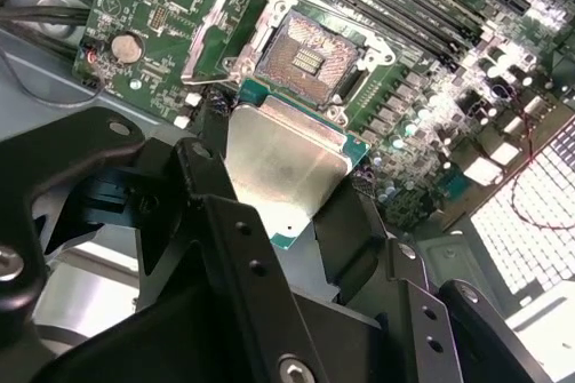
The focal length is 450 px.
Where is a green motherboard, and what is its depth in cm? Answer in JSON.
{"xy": [397, 30], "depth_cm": 29.6}
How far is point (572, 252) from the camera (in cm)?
25.7
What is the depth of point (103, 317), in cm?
39.8
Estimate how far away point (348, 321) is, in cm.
9.0
